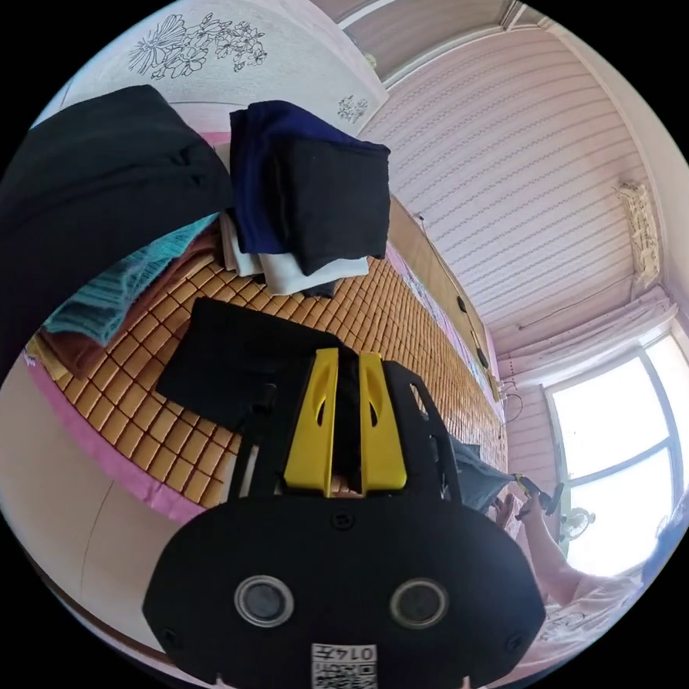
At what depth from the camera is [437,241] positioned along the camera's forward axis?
1.892m

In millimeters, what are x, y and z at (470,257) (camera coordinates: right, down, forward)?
(1251, -881, 1862)

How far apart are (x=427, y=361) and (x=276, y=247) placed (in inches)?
27.26

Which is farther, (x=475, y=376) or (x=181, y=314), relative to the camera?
(x=475, y=376)

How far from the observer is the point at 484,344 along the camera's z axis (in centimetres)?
181.1

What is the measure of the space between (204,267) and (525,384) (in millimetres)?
2936

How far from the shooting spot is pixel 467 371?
3.770 feet

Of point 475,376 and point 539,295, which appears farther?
point 539,295

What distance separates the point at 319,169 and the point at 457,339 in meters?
1.217

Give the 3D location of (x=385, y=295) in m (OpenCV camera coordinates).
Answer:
(0.146, -0.175, 0.763)

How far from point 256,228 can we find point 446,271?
1827 mm

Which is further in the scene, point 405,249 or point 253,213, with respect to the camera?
point 405,249

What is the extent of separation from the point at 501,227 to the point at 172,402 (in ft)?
8.024

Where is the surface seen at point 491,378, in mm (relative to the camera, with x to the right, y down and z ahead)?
(1194, 272, 1519)

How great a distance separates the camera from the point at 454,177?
1.424 meters

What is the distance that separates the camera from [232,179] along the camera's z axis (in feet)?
0.780

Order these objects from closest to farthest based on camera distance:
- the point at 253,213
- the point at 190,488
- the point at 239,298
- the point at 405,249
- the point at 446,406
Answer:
1. the point at 190,488
2. the point at 253,213
3. the point at 239,298
4. the point at 446,406
5. the point at 405,249

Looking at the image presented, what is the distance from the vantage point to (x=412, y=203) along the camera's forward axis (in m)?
1.725

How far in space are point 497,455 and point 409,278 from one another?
1.264m

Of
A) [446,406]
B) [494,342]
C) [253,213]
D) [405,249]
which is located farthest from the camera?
[494,342]

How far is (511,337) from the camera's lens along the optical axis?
2214mm

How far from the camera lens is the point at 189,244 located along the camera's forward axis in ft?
0.812

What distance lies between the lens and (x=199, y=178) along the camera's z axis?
17.0cm
